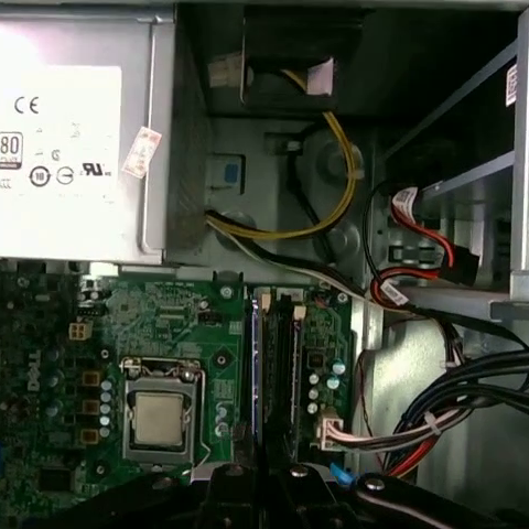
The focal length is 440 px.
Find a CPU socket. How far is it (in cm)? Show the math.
Location: (164, 388)
Edges: (123, 412), (200, 412)
Apparent span = 200 - 123 = 77 px
Actual span ≈ 4.7 cm
Depth = focal length * actual span / apparent span = 440 * 4.7 / 77 = 26.9 cm
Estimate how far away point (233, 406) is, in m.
0.276
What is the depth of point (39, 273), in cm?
28.4
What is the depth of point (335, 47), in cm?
13.5
